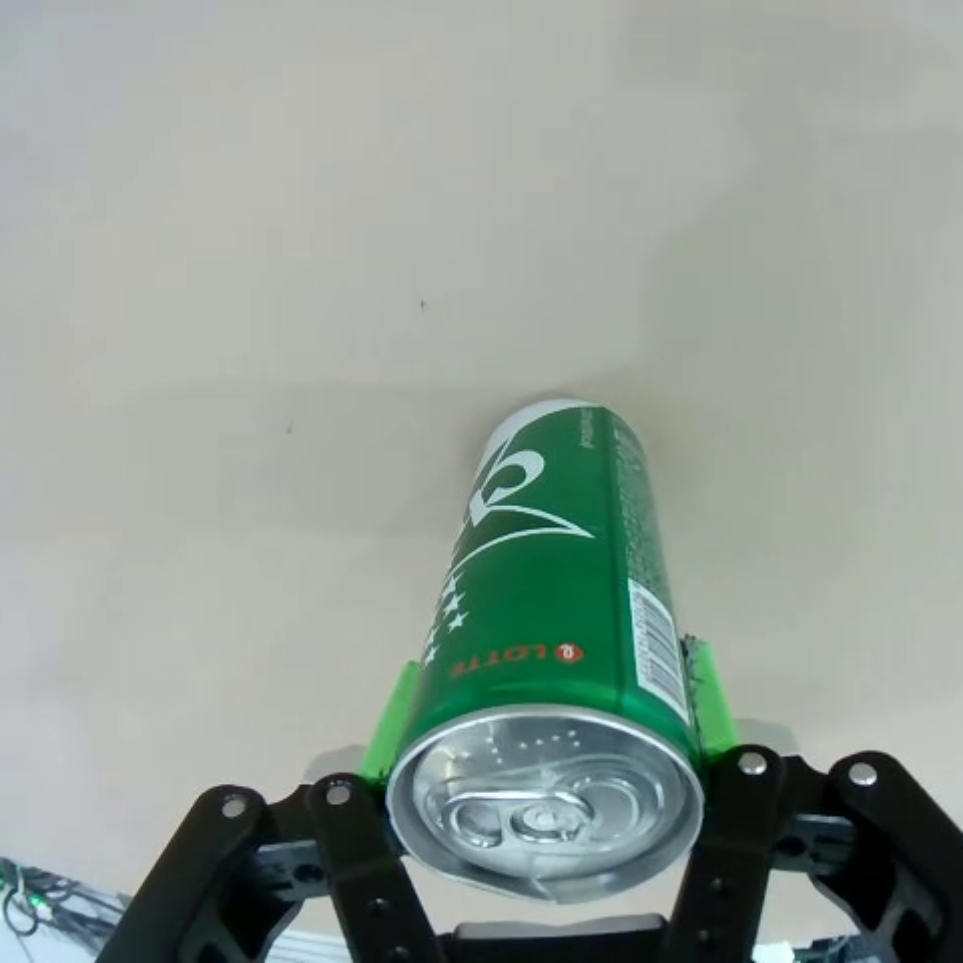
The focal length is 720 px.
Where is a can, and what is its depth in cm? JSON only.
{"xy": [542, 781], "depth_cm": 10.1}
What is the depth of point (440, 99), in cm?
17.4
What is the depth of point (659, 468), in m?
0.22
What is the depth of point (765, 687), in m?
0.27
